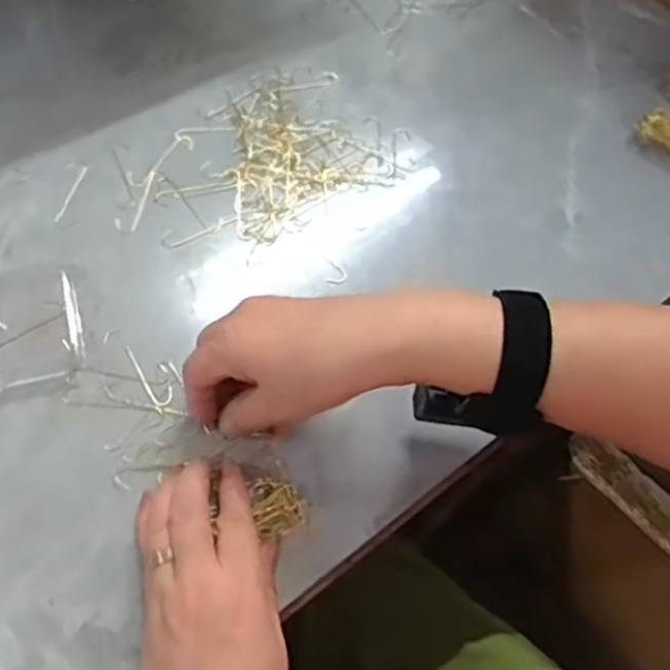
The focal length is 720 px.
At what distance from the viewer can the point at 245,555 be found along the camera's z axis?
36.6 centimetres

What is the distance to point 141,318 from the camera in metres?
0.461

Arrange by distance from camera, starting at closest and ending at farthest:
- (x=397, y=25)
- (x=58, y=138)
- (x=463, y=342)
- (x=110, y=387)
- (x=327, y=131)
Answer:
(x=463, y=342) → (x=110, y=387) → (x=58, y=138) → (x=327, y=131) → (x=397, y=25)

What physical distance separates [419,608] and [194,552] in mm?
297

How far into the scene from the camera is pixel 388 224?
535 millimetres

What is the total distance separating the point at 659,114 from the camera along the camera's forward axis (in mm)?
632

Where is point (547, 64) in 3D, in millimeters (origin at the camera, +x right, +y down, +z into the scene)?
(189, -245, 658)

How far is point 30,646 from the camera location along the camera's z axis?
36.5cm

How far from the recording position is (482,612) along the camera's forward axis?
618mm

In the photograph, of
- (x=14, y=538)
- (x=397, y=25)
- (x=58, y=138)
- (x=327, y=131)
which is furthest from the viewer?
(x=397, y=25)

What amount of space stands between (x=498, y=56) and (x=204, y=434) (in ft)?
1.467

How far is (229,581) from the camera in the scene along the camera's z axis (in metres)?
0.351

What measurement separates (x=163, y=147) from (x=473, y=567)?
55.1 centimetres

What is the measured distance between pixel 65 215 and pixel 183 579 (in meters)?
0.269

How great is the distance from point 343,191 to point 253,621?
0.318 m

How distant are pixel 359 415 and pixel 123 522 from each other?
0.631 feet

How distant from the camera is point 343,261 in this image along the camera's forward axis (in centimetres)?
51.2

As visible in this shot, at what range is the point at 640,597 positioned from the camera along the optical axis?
592mm

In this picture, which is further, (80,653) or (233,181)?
(233,181)

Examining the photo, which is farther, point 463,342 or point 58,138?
point 58,138

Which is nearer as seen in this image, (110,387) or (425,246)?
(110,387)

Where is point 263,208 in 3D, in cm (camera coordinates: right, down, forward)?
(-5.3, -9.4, 52.0)

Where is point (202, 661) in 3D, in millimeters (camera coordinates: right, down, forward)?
(-61, 147, 334)
